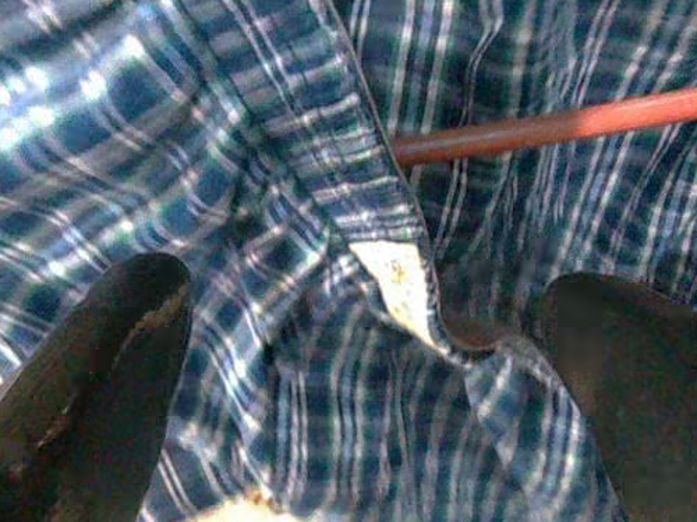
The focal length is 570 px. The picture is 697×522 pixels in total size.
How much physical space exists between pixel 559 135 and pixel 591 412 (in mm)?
81

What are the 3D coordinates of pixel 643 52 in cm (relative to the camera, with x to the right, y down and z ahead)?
(8.4, -6.0, 16.3)

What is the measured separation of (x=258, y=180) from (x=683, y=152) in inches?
5.24

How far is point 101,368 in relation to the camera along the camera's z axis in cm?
6.6

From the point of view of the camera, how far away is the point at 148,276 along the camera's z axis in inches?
3.41

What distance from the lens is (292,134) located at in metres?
0.12

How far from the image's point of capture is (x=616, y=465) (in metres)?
0.08

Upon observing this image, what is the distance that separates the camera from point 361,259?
0.14 m

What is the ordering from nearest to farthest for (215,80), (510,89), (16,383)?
1. (16,383)
2. (215,80)
3. (510,89)

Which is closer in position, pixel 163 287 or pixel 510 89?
pixel 163 287

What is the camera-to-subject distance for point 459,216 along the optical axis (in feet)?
0.53

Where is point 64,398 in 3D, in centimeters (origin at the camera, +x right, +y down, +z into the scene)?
(-3.0, 1.5, 6.0)

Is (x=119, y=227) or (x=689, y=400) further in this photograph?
(x=119, y=227)

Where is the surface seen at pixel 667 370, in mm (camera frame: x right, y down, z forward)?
(40, 14, 71)

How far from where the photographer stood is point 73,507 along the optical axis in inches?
2.40

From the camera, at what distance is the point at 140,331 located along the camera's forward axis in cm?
7.6

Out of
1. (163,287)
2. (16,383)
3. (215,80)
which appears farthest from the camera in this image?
(215,80)

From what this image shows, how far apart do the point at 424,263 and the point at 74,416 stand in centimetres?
8.7

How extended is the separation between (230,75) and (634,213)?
13.5 centimetres

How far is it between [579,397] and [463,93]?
0.09 metres

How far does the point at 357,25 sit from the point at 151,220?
6.5 centimetres

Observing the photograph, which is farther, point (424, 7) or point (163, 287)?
point (424, 7)

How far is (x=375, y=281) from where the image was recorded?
14.7cm
